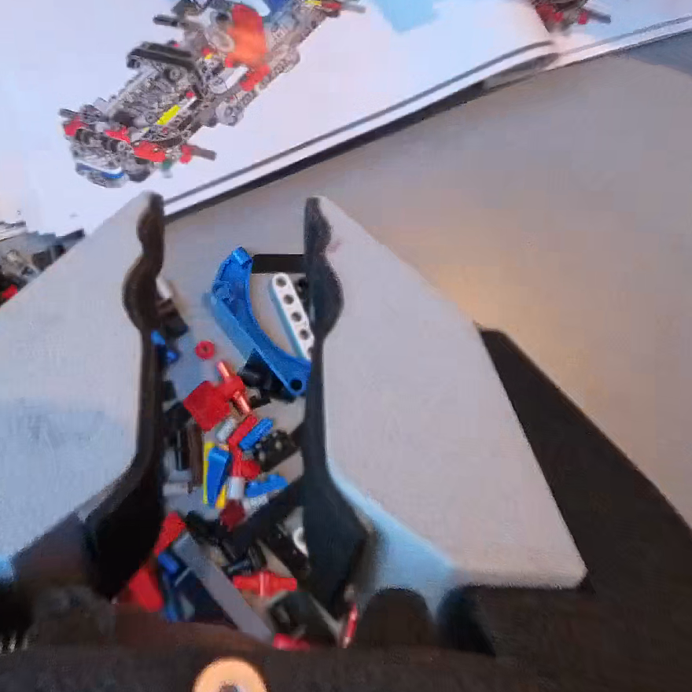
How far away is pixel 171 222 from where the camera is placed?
0.27 m

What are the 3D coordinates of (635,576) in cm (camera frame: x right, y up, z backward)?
(2.7, -2.2, -7.2)

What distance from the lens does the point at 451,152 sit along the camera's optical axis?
292 millimetres

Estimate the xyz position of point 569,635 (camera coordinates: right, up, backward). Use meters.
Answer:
(0.019, -0.025, -0.067)

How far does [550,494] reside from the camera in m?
0.08

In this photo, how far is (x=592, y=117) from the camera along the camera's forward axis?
0.31 metres

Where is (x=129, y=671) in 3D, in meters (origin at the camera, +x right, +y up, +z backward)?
(-0.018, -0.026, -0.053)

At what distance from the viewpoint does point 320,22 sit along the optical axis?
0.26 metres

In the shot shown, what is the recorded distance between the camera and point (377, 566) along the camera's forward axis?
74 mm

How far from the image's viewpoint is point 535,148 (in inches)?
11.79

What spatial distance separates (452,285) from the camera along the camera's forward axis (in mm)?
284

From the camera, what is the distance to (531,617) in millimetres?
68
